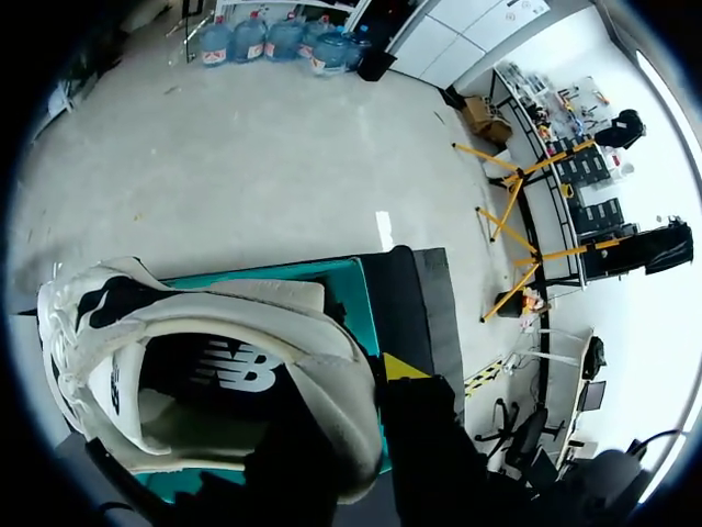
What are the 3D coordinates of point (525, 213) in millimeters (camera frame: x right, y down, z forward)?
(1843, -659, 2167)

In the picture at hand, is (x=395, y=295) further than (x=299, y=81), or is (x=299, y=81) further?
(x=299, y=81)

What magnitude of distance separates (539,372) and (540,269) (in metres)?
1.29

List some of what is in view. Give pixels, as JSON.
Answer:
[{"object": "dark insole", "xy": [174, 379]}]

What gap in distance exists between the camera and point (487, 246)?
177.6cm

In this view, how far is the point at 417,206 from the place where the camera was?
1488mm

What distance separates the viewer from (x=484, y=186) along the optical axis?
1.92m

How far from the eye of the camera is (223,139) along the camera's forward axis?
3.257 ft

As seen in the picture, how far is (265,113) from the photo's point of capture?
1.12m

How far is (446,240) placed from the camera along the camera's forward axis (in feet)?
5.12

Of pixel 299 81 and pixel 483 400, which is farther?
pixel 483 400

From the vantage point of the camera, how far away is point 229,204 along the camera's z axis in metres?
0.99

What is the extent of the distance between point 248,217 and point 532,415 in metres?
2.50

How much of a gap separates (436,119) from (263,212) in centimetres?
182.2

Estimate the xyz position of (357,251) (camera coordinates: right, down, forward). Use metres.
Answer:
(-0.057, -0.099, 1.252)

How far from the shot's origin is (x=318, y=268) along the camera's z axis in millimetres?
232

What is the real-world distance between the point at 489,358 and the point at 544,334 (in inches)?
45.54

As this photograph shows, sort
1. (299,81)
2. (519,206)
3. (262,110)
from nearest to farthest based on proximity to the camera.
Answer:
(262,110) → (299,81) → (519,206)
